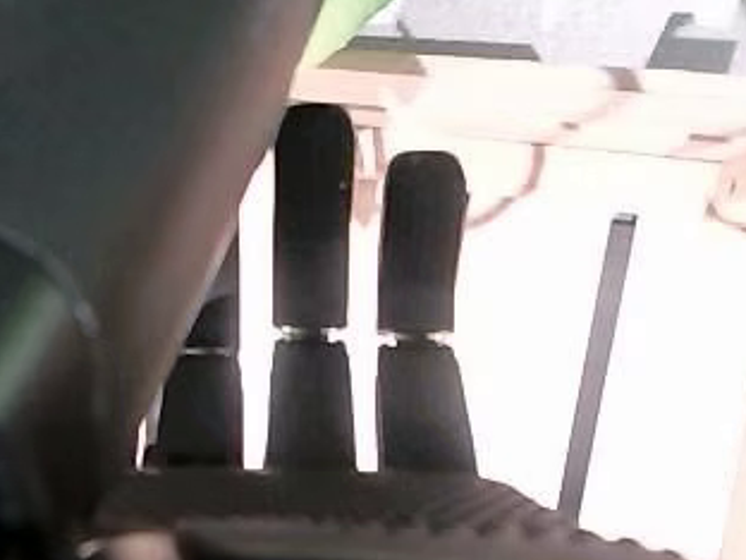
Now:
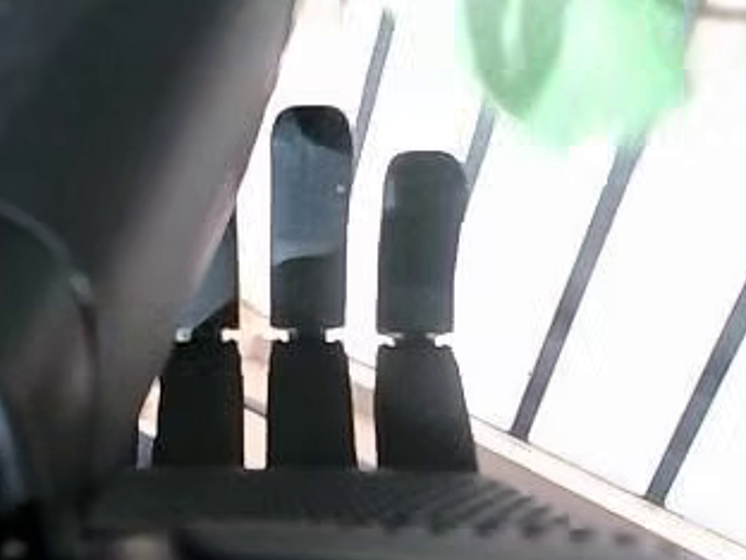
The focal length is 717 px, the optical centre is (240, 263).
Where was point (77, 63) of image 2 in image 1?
on the gripper
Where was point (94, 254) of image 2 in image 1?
on the gripper
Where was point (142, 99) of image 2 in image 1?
on the gripper
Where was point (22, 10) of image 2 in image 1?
on the gripper
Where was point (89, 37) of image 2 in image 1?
on the gripper
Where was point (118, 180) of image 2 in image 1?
on the gripper
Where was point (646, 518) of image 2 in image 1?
out of view
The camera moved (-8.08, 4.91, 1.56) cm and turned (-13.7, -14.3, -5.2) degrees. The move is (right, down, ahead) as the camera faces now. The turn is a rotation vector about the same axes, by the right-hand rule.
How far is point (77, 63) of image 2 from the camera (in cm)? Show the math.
Match in image 1: it moves with the camera, so can't triangulate
Depth ≈ 6.0 cm
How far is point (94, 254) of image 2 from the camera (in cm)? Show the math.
Match in image 1: it moves with the camera, so can't triangulate
Depth ≈ 5.8 cm
